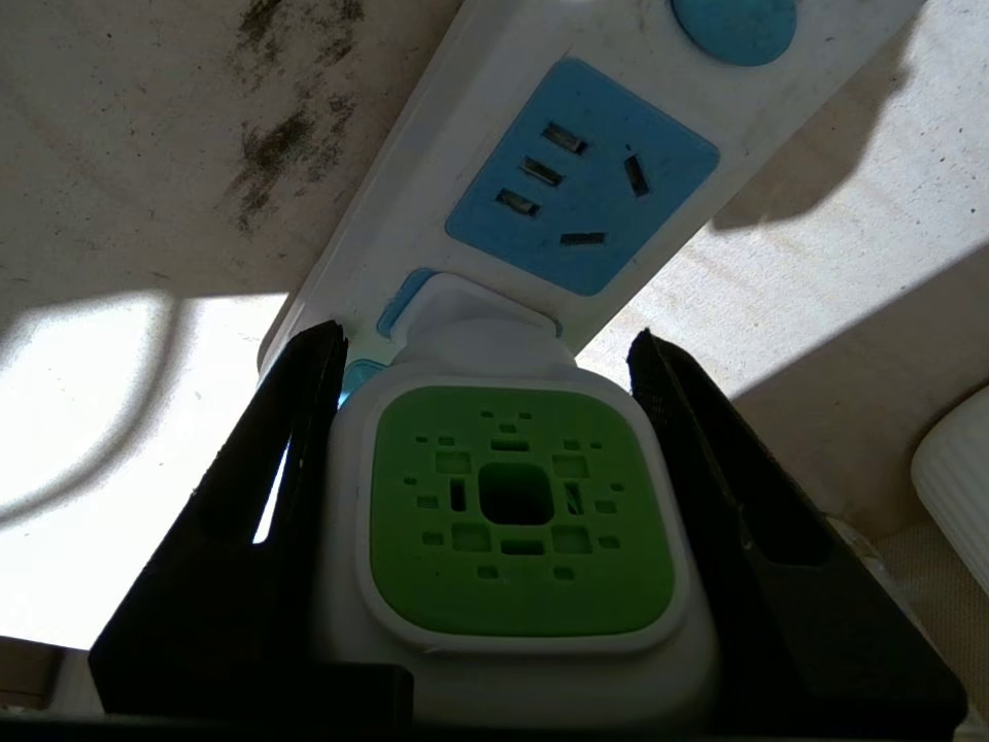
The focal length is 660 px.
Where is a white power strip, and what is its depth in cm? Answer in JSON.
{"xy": [737, 104], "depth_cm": 11.0}
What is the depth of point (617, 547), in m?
0.08
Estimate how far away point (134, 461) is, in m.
0.20
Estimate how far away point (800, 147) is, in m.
0.14
